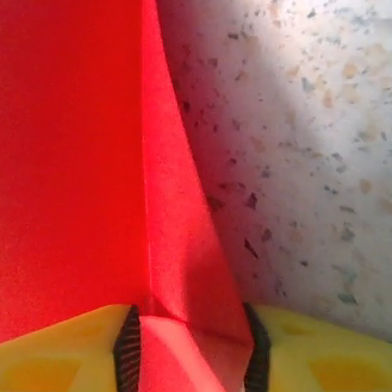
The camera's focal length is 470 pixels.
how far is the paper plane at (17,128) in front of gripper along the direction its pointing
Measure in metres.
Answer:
0.020 metres
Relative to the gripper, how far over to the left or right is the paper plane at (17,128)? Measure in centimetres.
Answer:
Left 3.6 centimetres
